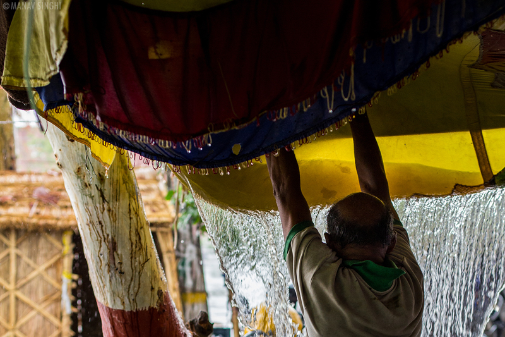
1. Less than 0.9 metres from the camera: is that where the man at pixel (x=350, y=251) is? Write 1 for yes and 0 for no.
0
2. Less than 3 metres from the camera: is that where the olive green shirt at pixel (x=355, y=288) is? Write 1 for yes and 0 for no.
1
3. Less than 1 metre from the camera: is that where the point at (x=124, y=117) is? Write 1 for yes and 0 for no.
0
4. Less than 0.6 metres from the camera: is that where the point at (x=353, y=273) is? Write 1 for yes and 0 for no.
0
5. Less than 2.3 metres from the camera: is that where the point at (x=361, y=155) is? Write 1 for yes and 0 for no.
1
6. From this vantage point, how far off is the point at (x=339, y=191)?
2.247 metres.
